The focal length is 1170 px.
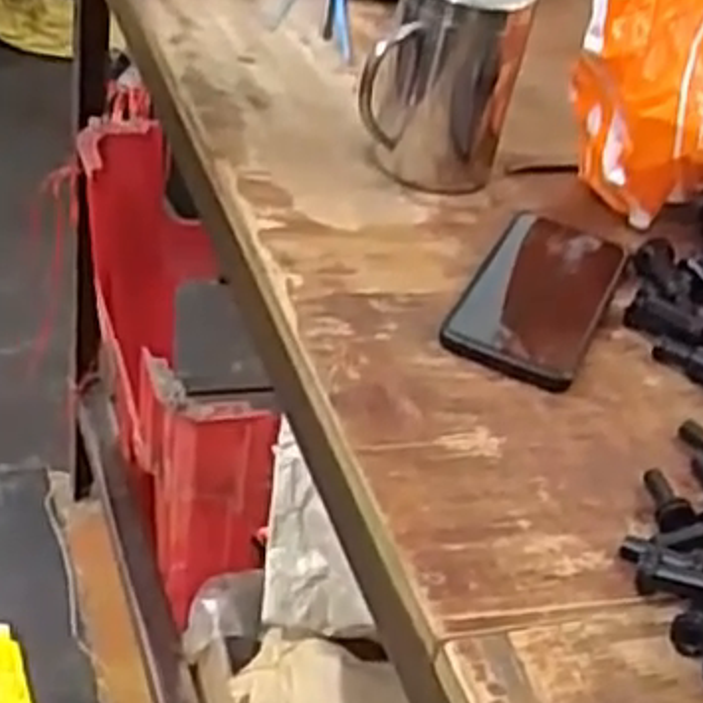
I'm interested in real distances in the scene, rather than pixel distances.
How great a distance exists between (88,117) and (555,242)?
526mm

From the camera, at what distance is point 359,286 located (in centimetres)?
65.1

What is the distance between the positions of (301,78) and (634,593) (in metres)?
0.49

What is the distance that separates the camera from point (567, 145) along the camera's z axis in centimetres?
83.6

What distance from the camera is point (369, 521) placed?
511 mm

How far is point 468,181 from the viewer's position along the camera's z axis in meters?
0.77

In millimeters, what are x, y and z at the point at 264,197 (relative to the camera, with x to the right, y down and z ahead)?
(-51, -88, 709)

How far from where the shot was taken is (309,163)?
0.76 metres

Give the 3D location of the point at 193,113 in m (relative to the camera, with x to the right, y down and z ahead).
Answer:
(-0.099, -0.146, 0.772)

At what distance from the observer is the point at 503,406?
23.12 inches

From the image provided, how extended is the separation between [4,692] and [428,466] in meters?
0.85

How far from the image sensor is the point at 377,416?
22.01 inches

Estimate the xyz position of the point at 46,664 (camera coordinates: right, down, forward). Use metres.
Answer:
(-0.341, 0.349, 1.277)

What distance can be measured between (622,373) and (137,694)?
2.674 feet

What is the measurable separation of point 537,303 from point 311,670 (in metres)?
0.38

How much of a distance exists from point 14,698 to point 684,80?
928 mm

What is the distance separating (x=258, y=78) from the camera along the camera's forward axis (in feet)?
2.72

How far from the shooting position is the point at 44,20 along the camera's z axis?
2284mm
